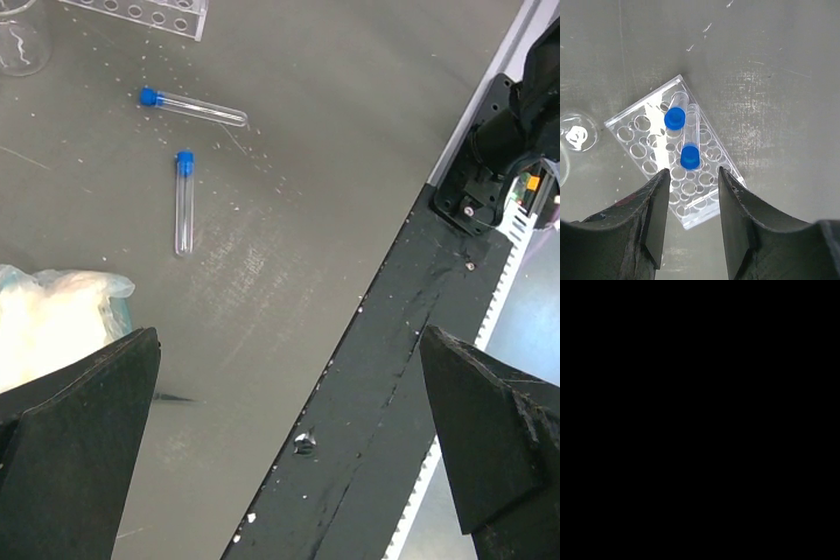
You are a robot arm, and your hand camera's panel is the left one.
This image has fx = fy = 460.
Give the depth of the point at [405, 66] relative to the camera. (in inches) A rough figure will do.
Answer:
approximately 18 inches
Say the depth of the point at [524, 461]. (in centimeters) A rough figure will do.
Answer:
approximately 8 centimeters
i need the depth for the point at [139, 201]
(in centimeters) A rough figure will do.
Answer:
approximately 36 centimeters
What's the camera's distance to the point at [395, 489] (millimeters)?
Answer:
approximately 371 millimeters
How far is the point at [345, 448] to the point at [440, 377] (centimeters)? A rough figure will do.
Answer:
approximately 26 centimeters
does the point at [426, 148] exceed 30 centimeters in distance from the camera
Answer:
yes
